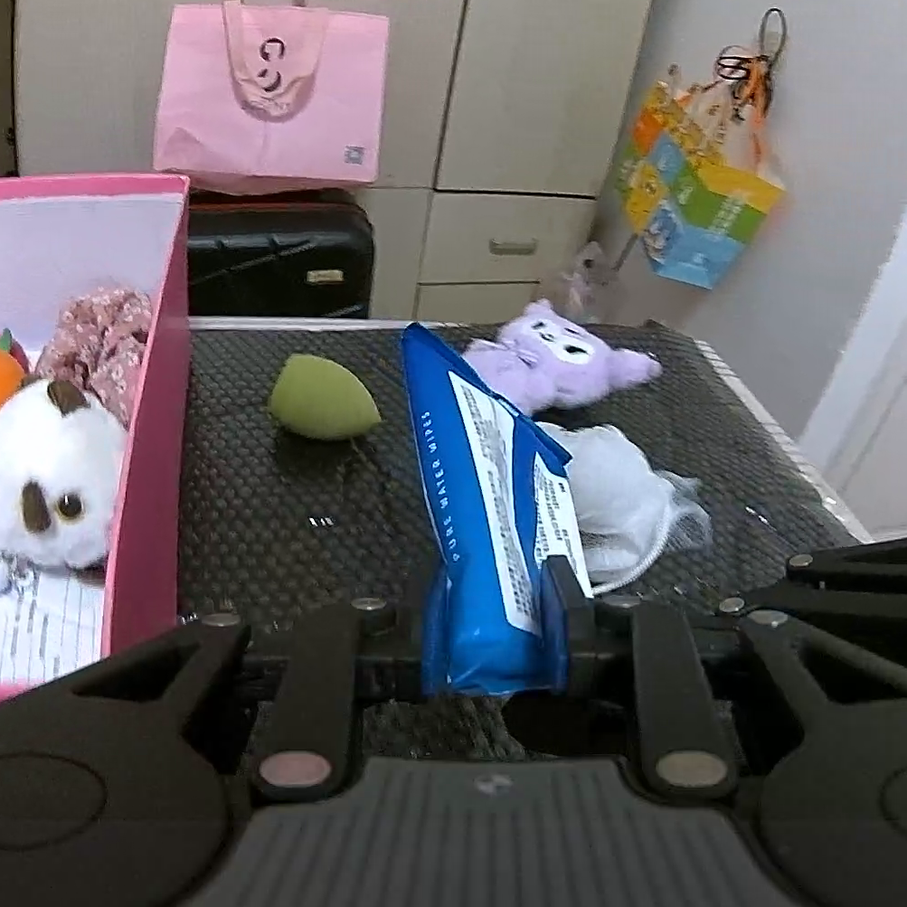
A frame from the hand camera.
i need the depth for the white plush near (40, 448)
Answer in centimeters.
Roughly 19.4 cm.
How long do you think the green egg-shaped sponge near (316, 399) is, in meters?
Roughly 0.054 m.
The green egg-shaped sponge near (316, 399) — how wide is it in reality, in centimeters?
Roughly 3.7 cm.
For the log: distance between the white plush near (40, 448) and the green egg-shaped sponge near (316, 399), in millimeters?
Roughly 140 mm.
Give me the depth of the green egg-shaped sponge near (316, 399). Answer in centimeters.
Roughly 31.3 cm.
